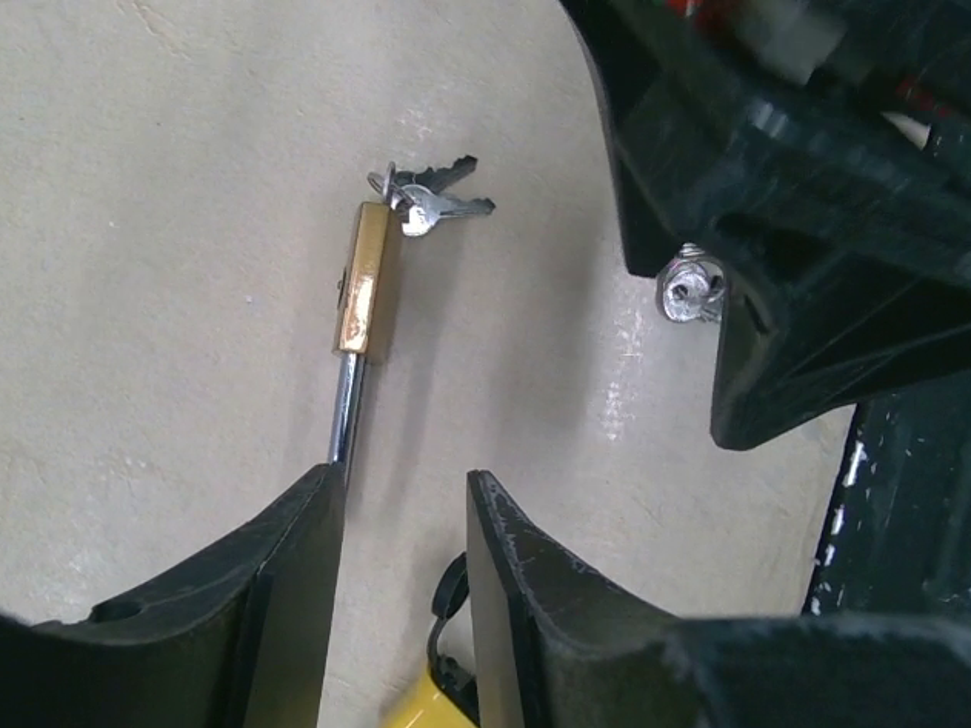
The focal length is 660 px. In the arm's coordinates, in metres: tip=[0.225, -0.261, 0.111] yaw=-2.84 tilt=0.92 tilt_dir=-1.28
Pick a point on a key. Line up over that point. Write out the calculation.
Key: at (434, 207)
Spot straight below the gripper: (408, 460)
Error right in the image ≈ 0.009 m
Error up in the image ≈ 0.095 m
Image right, in the arm's axes = (cos(yaw), sin(yaw)) = (cos(-2.84), sin(-2.84)) = (-0.955, -0.297)
Image up, in the arm's axes = (-sin(yaw), cos(yaw)) = (0.297, -0.955)
Move = error right × image right + error up × image up = 0.009 × (-0.955, -0.297) + 0.095 × (0.297, -0.955) = (0.020, -0.093) m
New position = tip + move = (0.225, -0.261) + (0.020, -0.093) = (0.245, -0.354) m
Distance to move = √(0.020² + (-0.093)²) = 0.095 m
Already lined up (within 0.02 m)? 0.095 ≥ 0.02, so no
